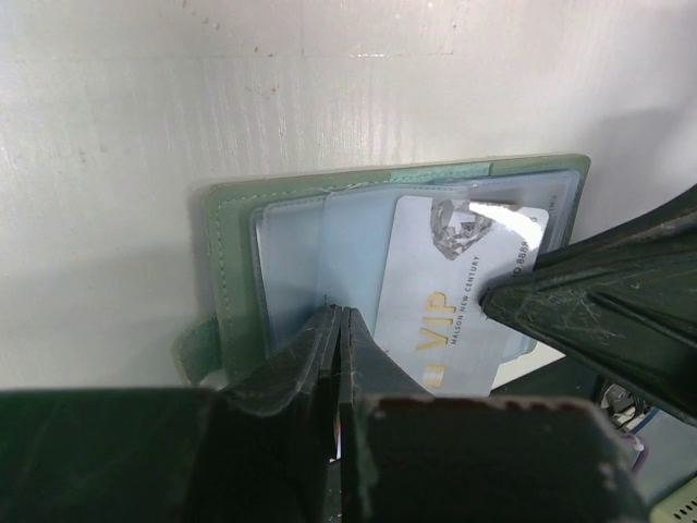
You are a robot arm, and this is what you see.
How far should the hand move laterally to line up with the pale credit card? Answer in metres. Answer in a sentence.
The lateral move that lines the hand up with the pale credit card is 0.040m to the right.
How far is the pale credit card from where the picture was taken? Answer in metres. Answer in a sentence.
The pale credit card lies at roughly 0.153m from the camera.
